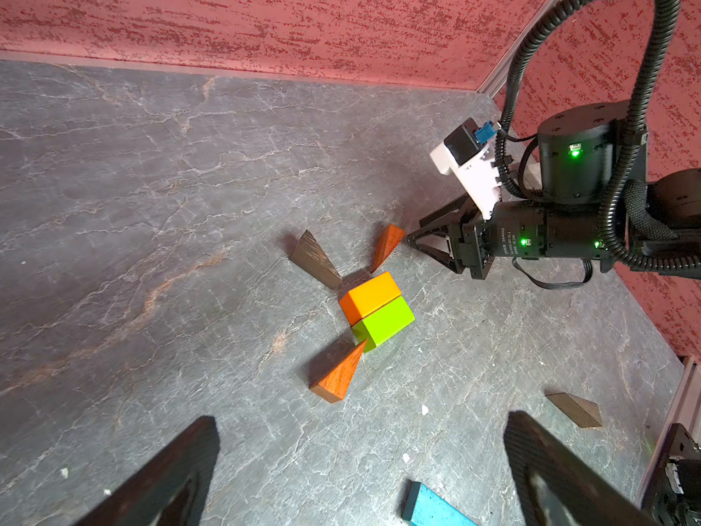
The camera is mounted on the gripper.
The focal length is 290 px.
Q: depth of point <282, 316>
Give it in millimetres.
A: 300
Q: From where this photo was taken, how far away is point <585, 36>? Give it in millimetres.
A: 605
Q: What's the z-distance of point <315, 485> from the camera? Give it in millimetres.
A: 250
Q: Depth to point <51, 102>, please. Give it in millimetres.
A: 303
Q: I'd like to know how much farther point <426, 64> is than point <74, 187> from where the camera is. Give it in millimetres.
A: 332
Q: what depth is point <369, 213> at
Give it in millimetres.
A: 407
